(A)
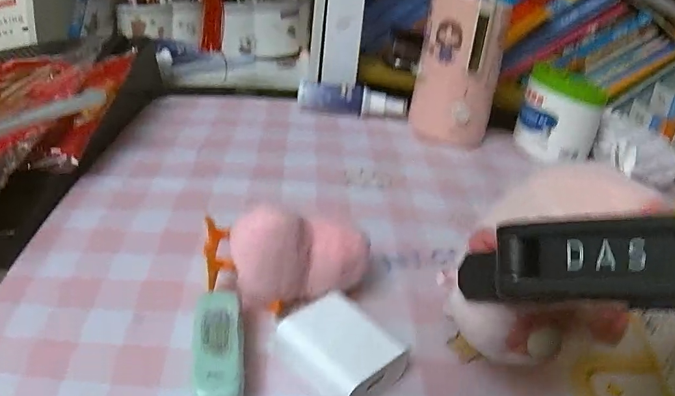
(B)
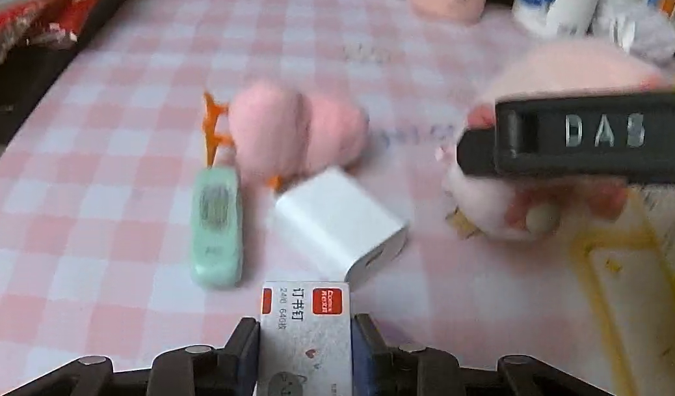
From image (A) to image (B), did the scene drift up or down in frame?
up
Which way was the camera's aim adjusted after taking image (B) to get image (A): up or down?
up
